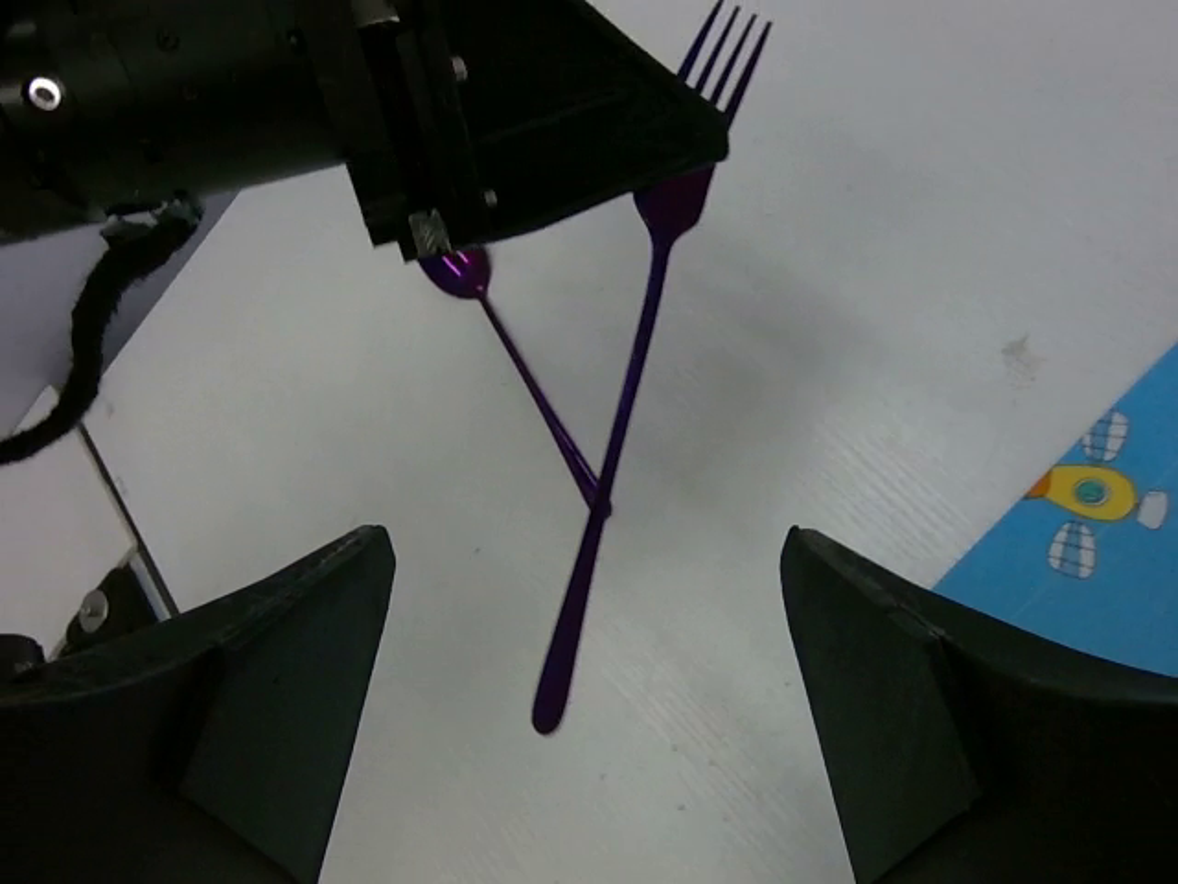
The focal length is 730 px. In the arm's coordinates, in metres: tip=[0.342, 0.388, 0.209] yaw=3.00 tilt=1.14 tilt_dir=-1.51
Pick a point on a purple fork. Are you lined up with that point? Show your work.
Purple fork: at (672, 203)
Going straight down, the gripper lands at: (765, 583)
Offset right in the image: about 0.009 m, ignoring height (the point only appears left of the landing spot because of the viewpoint)
Offset up in the image: about 0.098 m
Image right, in the arm's axes = (cos(yaw), sin(yaw)) = (cos(3.00), sin(3.00)) = (-0.990, 0.141)
Image up, in the arm's axes = (-sin(yaw), cos(yaw)) = (-0.141, -0.990)
Move = offset right * image right + offset up * image up = 0.009 * (-0.990, 0.141) + 0.098 * (-0.141, -0.990) = (-0.023, -0.096) m
Goal = tip + move = (0.342, 0.388) + (-0.023, -0.096) = (0.319, 0.292) m
Length of the move = sqrt((-0.023)^2 + (-0.096)^2) = 0.099 m
Lined up (within 0.02 m)? 0.099 >= 0.02, so no
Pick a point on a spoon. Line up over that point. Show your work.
Spoon: at (461, 275)
Going straight down, the gripper lands at: (765, 583)
Offset right in the image: about -0.157 m
Offset up in the image: about 0.175 m
Image right, in the arm's axes = (cos(yaw), sin(yaw)) = (cos(3.00), sin(3.00)) = (-0.990, 0.141)
Image up, in the arm's axes = (-sin(yaw), cos(yaw)) = (-0.141, -0.990)
Move = offset right * image right + offset up * image up = -0.157 * (-0.990, 0.141) + 0.175 * (-0.141, -0.990) = (0.131, -0.195) m
Goal = tip + move = (0.342, 0.388) + (0.131, -0.195) = (0.473, 0.193) m
Length of the move = sqrt(0.131^2 + (-0.195)^2) = 0.235 m
Lined up before the move (within 0.02 m)? 0.235 >= 0.02, so no
